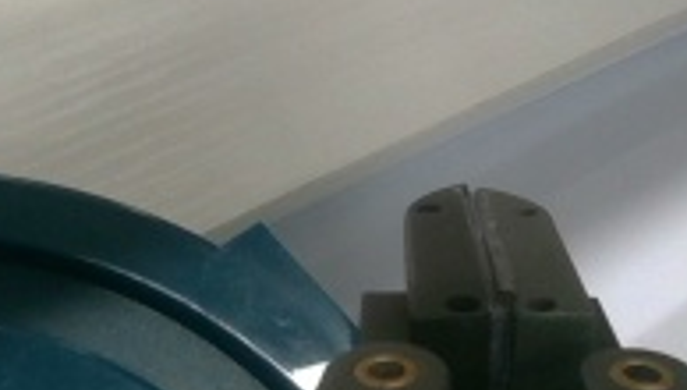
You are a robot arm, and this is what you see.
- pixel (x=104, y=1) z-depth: 19.4 cm
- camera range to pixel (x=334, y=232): 18.0 cm
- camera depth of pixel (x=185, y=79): 18.5 cm
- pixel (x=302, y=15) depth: 19.9 cm
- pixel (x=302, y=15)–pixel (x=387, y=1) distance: 2.3 cm
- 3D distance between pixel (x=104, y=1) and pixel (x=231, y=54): 3.3 cm
